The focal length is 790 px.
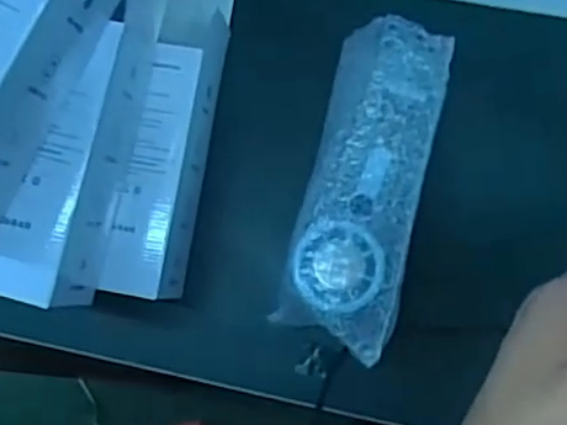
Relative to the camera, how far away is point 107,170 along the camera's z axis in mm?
476

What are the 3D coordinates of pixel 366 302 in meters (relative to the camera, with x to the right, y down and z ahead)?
(0.051, 0.056, 0.488)

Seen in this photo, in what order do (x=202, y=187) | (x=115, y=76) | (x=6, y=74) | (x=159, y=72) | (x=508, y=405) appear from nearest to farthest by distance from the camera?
(x=508, y=405)
(x=6, y=74)
(x=115, y=76)
(x=159, y=72)
(x=202, y=187)

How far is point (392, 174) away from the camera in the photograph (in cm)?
48.9

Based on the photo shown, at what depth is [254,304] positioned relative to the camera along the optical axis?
0.602m

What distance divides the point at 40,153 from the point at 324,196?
6.70 inches

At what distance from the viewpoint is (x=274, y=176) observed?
0.608 meters

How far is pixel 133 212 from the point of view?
19.65 inches

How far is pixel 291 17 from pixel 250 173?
120 millimetres

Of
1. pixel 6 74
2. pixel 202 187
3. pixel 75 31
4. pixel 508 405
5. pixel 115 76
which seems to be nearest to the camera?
pixel 508 405

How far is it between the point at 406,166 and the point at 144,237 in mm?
170

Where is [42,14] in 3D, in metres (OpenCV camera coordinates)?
(-0.114, -0.094, 0.373)

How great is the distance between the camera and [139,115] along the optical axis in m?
0.501

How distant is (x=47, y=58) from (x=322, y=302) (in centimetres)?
21.5

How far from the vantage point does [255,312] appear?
0.600m

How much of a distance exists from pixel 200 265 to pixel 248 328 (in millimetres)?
61

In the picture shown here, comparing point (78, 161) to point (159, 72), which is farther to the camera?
point (159, 72)

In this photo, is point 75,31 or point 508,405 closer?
point 508,405

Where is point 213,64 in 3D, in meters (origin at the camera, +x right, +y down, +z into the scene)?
(-0.048, -0.102, 0.546)

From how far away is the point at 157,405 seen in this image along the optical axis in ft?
4.057

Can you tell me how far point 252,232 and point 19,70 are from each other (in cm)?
26.3

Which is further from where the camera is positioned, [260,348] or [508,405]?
[260,348]

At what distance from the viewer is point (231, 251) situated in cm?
59.5
